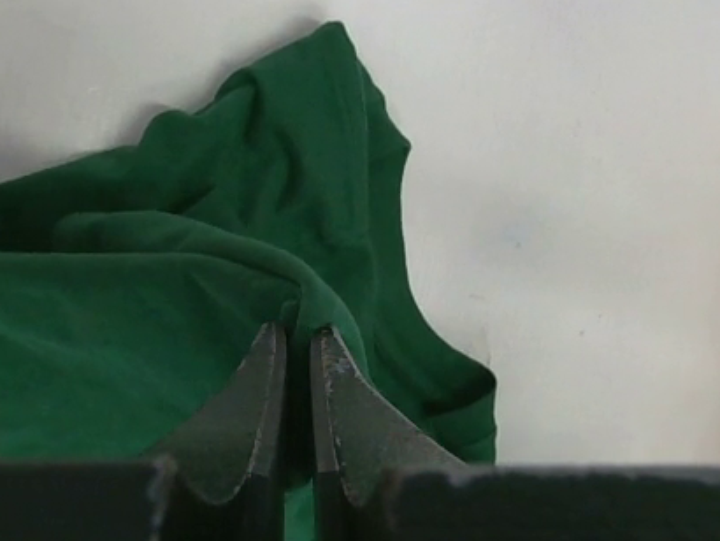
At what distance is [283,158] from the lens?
0.30 m

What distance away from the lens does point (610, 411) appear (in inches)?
16.95

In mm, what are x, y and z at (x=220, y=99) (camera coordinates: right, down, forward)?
(-58, -71, 282)

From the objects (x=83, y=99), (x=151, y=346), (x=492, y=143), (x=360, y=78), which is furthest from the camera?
(x=492, y=143)

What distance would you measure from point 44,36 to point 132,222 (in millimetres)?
78

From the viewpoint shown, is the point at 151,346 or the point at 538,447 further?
the point at 538,447

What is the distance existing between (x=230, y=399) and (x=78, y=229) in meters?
0.17

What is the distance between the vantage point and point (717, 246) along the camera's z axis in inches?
18.15

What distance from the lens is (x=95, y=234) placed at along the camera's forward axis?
245 millimetres

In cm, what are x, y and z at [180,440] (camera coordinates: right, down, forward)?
(-2.3, 2.1, 8.5)

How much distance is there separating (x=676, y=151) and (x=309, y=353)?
370 millimetres

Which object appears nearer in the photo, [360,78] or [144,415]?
[144,415]

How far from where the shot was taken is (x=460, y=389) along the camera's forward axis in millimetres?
367

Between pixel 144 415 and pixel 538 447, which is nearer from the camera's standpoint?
pixel 144 415

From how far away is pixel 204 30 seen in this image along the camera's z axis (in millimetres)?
278

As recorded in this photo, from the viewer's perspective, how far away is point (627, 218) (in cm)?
41.5

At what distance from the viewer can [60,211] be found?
0.25 m

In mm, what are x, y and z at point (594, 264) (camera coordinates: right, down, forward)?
(132, -4, 407)

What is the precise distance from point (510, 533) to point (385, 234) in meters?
0.30

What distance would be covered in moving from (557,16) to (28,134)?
0.27 meters

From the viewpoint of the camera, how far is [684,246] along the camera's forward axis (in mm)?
444

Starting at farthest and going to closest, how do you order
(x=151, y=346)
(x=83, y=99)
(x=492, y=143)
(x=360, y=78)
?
(x=492, y=143) → (x=360, y=78) → (x=83, y=99) → (x=151, y=346)

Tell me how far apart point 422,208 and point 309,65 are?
0.297ft
